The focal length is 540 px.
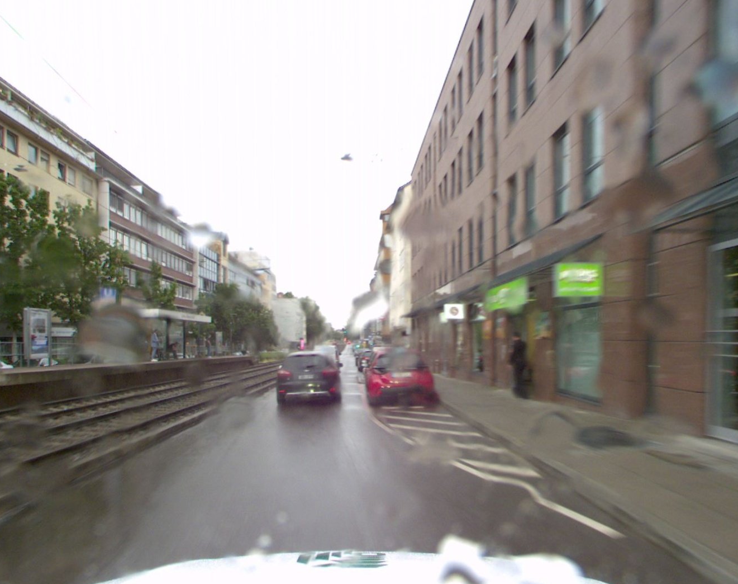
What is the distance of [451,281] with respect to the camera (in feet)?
83.7

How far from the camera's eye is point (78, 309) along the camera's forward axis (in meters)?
35.9

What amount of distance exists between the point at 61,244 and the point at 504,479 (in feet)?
120

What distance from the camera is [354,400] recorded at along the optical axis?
16.2 m

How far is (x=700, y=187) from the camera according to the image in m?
7.64

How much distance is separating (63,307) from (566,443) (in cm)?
3820

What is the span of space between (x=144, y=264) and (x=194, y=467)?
5442 cm

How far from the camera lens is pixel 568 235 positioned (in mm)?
11989

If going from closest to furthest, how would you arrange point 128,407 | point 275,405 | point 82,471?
1. point 82,471
2. point 275,405
3. point 128,407

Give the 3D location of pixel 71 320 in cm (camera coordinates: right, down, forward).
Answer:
(-2065, 201, 3610)

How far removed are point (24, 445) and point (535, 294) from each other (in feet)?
38.2

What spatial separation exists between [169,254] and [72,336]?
24794 mm

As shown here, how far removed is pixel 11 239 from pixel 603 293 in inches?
1284

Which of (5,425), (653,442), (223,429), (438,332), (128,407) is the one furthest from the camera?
(438,332)

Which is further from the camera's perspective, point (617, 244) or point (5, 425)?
point (5, 425)

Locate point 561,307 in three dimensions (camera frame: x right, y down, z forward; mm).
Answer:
(4236, 397, 12380)

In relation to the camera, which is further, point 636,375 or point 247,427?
point 247,427

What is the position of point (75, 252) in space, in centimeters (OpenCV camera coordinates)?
(-2092, -266, 3759)

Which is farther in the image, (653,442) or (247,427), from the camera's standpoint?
(247,427)

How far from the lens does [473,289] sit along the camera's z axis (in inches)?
760

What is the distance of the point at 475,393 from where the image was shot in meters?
15.8

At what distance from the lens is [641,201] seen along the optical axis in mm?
9490

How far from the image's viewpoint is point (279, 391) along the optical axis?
45.7 feet
